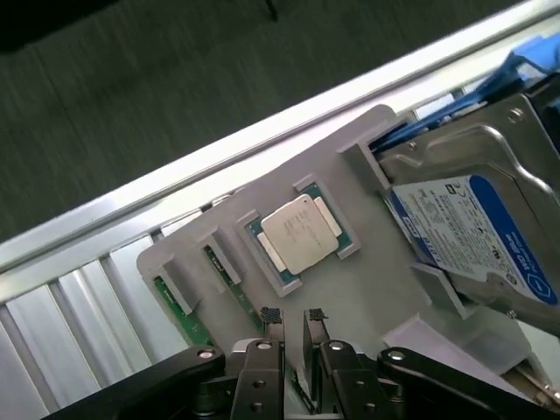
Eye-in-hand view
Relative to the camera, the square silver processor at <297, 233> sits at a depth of 224 mm.
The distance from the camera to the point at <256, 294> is 237 mm.
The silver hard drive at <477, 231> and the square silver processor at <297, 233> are 105 mm apart.
